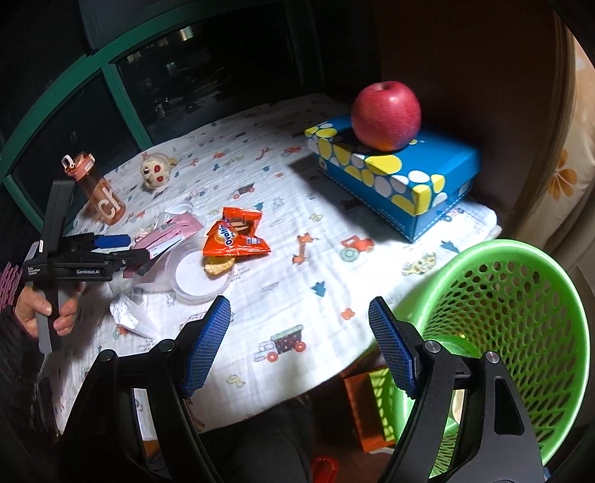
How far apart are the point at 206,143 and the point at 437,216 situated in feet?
2.096

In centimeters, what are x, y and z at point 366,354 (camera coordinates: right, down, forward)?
(6.4, 11.0, 19.5)

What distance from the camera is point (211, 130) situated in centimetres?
64.5

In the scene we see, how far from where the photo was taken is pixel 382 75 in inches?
12.40

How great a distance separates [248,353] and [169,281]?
139 millimetres

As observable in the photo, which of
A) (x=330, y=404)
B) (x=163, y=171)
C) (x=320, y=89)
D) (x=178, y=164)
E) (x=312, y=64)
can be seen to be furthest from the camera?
(x=320, y=89)

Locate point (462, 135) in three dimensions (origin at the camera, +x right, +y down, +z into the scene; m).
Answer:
(0.234, -0.150, 0.242)

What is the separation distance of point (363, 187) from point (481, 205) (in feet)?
0.607

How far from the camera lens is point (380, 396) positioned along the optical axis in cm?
30.3

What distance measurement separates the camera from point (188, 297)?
0.844ft

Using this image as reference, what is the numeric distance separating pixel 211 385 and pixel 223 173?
0.414 m

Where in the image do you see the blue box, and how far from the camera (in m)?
(402, 178), 0.211 m

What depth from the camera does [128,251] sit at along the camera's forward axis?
0.208 meters

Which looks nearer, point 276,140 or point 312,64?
point 276,140

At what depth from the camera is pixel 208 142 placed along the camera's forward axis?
61.8cm

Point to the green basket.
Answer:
[521, 297]

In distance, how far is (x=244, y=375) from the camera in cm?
20.2

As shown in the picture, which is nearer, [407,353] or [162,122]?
[407,353]

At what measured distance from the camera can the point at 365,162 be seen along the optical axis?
0.245 meters
